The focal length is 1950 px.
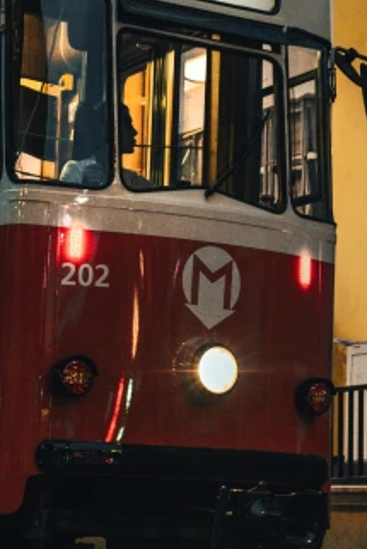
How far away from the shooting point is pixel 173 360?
978 centimetres

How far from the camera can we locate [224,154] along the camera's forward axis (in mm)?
10179

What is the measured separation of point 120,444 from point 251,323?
1.07 metres

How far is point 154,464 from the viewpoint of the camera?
31.3 feet

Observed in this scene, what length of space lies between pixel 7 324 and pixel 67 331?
29 cm

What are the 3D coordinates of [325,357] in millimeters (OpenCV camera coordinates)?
(763, 446, 10493)

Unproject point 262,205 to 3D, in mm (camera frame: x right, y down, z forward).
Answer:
(414, -364, 10276)

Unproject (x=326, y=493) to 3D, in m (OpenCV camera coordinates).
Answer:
(0.76, 1.16, 10.33)

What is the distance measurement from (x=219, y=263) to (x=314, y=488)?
131 centimetres

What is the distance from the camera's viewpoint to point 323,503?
10.2 metres

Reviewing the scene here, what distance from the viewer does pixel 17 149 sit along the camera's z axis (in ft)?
31.2

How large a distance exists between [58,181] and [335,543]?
713cm

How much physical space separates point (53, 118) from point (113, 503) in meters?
1.91

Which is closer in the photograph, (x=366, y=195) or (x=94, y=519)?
(x=94, y=519)

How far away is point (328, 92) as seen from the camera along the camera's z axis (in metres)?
10.7

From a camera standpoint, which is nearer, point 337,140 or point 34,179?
point 34,179

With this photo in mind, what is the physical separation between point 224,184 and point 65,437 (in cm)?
164

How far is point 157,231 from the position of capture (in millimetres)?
9764

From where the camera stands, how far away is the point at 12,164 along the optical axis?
31.1 ft

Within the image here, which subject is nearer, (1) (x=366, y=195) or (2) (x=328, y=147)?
(2) (x=328, y=147)

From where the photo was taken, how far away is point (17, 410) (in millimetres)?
9337
